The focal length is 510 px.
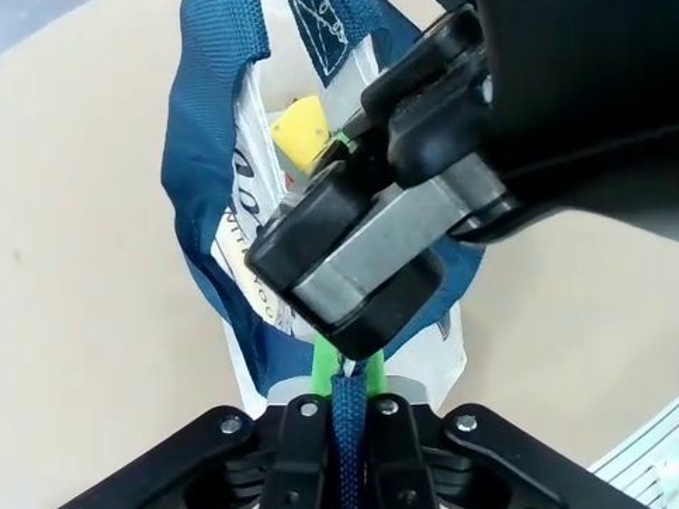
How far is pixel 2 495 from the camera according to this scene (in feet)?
1.209

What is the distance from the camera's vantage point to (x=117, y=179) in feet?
1.275

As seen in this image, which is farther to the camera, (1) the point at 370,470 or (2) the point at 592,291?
(2) the point at 592,291

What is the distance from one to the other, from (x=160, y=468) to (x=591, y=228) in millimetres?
421

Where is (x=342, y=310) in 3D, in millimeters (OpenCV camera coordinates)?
(1, 10, 89)

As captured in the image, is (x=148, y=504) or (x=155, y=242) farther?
(x=155, y=242)

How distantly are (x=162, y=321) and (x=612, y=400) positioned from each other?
402mm

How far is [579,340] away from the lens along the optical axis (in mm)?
413

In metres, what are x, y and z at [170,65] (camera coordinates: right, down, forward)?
(-0.143, -0.160, 0.395)

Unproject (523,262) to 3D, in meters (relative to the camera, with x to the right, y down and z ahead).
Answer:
(0.155, 0.007, 0.411)

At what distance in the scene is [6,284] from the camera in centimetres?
37.7

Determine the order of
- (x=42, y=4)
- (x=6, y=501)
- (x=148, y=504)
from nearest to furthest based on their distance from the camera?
(x=148, y=504), (x=6, y=501), (x=42, y=4)

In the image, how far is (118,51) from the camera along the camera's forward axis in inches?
15.43

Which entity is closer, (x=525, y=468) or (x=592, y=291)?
(x=525, y=468)

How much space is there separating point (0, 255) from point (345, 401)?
399 mm

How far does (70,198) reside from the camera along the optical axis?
1.262ft

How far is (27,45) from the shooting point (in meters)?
0.385

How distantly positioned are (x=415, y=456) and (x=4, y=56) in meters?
0.492

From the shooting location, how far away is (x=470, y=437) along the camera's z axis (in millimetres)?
104

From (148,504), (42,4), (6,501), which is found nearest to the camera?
(148,504)

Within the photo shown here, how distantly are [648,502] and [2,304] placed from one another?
2.656 feet

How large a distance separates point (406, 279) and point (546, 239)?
0.365 metres

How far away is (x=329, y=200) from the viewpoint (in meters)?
0.084
